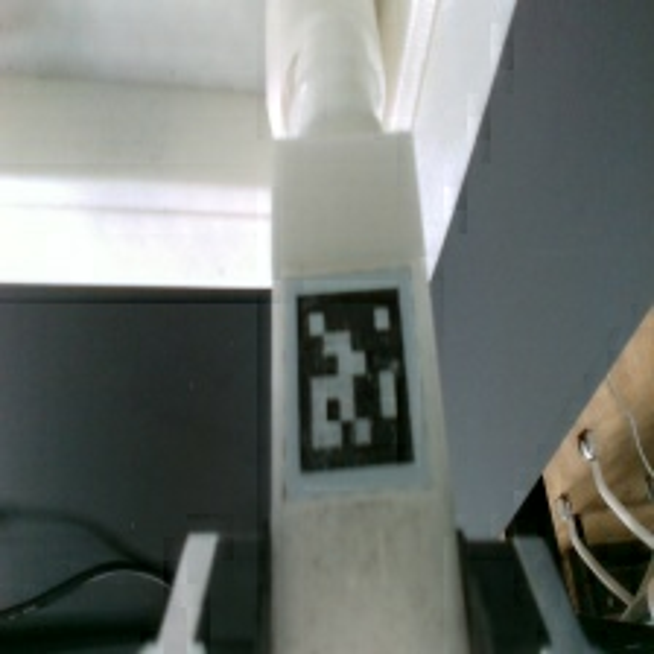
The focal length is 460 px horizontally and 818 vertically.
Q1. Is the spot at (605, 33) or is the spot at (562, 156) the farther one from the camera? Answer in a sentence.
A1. My answer is the spot at (562, 156).

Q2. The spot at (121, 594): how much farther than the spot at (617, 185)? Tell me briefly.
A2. Roughly 16.1 cm farther from the camera.

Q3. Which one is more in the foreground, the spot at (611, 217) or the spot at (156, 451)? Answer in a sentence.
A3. The spot at (611, 217) is closer to the camera.

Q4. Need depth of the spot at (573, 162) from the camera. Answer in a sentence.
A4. The depth is 19.2 cm.

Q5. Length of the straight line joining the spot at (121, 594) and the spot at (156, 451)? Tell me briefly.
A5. Straight line: 14.0 cm.

